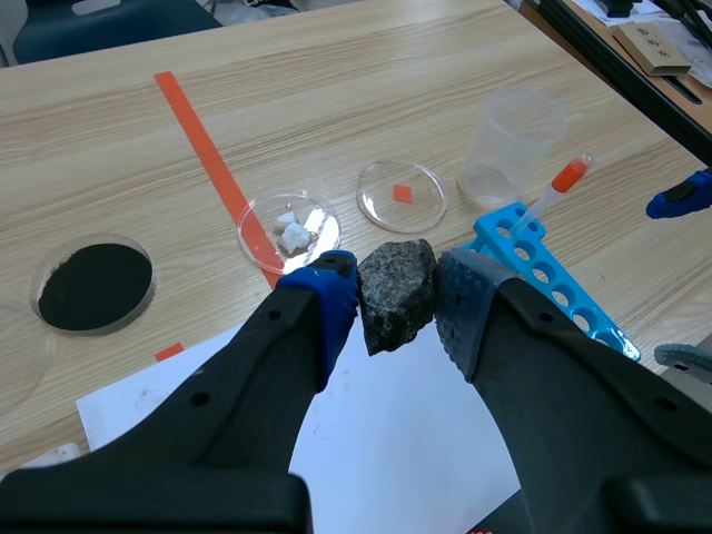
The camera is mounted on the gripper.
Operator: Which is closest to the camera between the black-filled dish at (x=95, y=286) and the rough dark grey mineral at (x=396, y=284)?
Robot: rough dark grey mineral
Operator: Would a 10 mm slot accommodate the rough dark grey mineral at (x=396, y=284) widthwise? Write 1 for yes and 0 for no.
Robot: 0
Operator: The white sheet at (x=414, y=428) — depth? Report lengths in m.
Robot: 0.323
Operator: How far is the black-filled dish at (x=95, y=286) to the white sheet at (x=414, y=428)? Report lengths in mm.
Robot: 271
